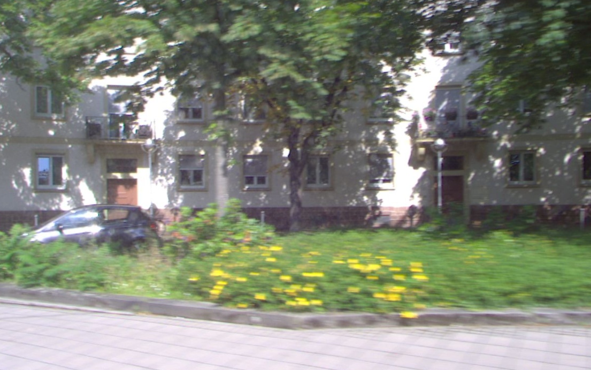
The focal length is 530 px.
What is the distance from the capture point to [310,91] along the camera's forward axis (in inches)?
413

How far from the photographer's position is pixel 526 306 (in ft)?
18.4

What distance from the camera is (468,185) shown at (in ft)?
81.7

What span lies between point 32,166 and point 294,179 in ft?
37.3

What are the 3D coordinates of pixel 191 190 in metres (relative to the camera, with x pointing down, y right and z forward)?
(0.23, -4.88, 24.35)

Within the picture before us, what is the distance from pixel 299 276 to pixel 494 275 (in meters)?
2.20

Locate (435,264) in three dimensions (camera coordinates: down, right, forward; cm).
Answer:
(91, 166, 630)

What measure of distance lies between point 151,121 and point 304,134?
734 cm

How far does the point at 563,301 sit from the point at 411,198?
19.7 metres

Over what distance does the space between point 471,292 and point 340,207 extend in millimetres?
19439

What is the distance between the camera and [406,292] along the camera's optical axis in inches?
220

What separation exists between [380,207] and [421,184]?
217 centimetres

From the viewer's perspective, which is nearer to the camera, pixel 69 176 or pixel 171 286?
pixel 171 286

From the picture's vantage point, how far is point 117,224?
13.3m

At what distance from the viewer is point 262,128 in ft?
82.3

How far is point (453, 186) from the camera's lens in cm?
2523

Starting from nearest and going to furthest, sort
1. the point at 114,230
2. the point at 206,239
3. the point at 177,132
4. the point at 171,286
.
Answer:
the point at 171,286
the point at 206,239
the point at 114,230
the point at 177,132

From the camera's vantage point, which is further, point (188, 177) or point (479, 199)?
point (188, 177)

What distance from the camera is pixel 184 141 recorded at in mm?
24421

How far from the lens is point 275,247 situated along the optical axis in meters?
7.07

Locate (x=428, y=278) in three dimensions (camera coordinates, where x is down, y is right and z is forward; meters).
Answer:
(1.00, 1.47, 5.89)

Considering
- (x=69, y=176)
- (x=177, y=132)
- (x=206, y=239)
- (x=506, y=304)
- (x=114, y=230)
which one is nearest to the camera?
(x=506, y=304)

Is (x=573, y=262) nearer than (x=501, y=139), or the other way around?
(x=573, y=262)
